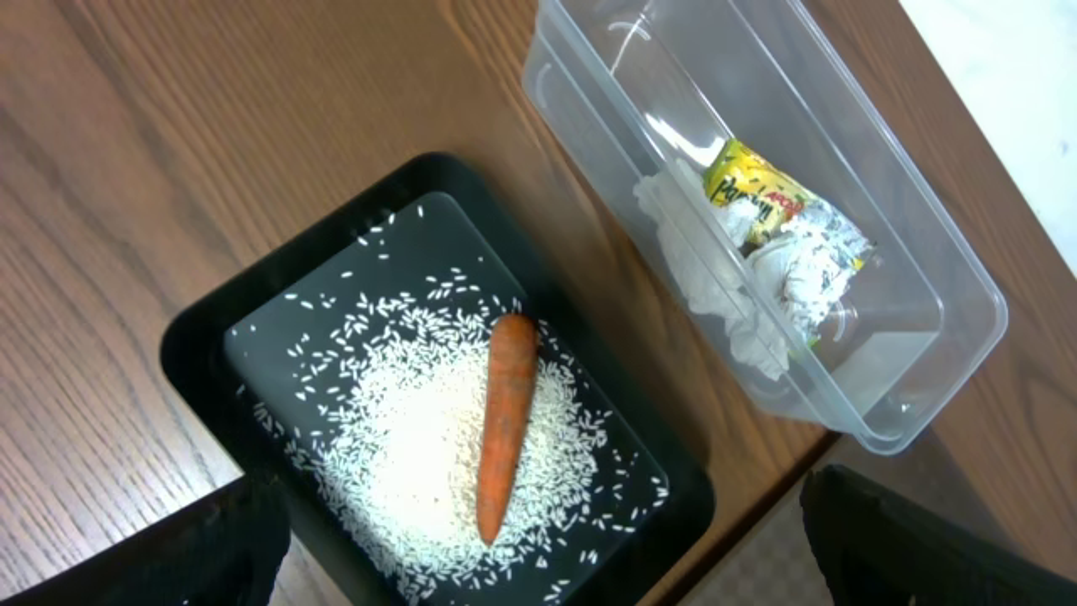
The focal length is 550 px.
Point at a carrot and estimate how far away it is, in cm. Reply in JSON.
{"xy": [514, 339], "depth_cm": 31.4}
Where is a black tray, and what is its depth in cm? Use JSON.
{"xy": [222, 359], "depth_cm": 30.0}
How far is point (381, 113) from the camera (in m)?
0.34
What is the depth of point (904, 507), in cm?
7.5
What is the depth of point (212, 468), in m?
0.29
